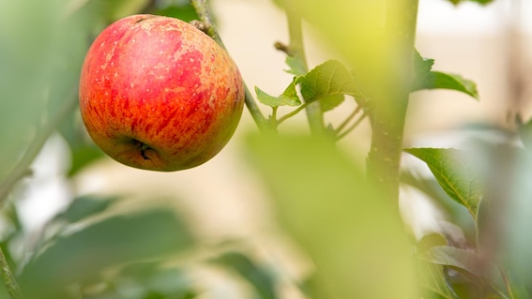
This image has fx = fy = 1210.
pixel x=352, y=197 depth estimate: 26 centimeters
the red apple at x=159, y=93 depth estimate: 52 centimeters
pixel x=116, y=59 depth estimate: 53 centimeters
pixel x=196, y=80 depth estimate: 53 centimeters
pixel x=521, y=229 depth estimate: 47 centimeters
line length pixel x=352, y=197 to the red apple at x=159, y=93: 28 centimeters
